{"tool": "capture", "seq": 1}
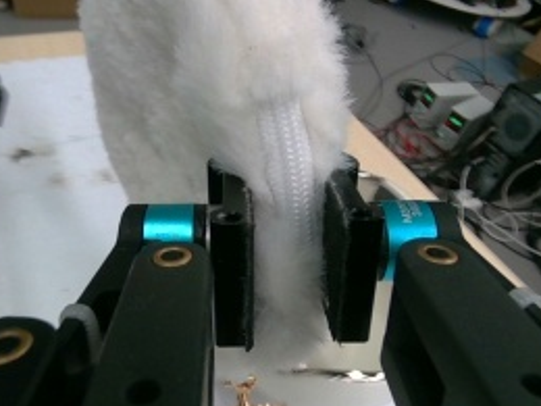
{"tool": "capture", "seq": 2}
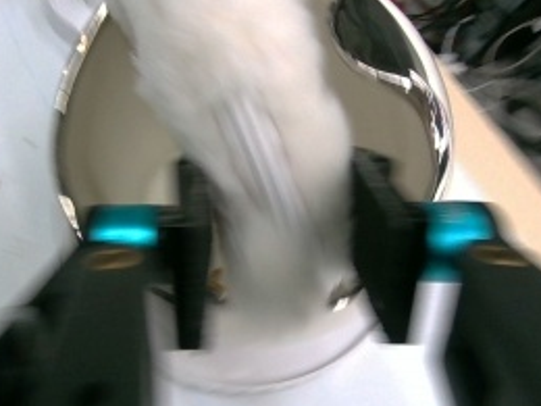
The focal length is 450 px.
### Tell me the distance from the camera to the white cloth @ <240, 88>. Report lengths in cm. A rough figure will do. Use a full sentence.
The white cloth @ <240, 88> appears at a camera distance of 10 centimetres.

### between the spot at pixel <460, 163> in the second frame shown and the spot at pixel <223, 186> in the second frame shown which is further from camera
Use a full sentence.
Measured from the camera, the farther of the spot at pixel <460, 163> in the second frame shown and the spot at pixel <223, 186> in the second frame shown is the spot at pixel <460, 163> in the second frame shown.

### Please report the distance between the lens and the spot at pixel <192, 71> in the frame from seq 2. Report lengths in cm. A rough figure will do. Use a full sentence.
The distance from the camera to the spot at pixel <192, 71> in the frame from seq 2 comes out to 10 centimetres.

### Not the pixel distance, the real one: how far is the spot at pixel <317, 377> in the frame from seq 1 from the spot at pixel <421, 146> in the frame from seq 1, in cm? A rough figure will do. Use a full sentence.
The direct distance between the spot at pixel <317, 377> in the frame from seq 1 and the spot at pixel <421, 146> in the frame from seq 1 works out to 157 centimetres.

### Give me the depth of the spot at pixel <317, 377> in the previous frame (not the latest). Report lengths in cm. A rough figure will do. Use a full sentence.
From the lens, the spot at pixel <317, 377> in the previous frame (not the latest) is about 20 centimetres away.

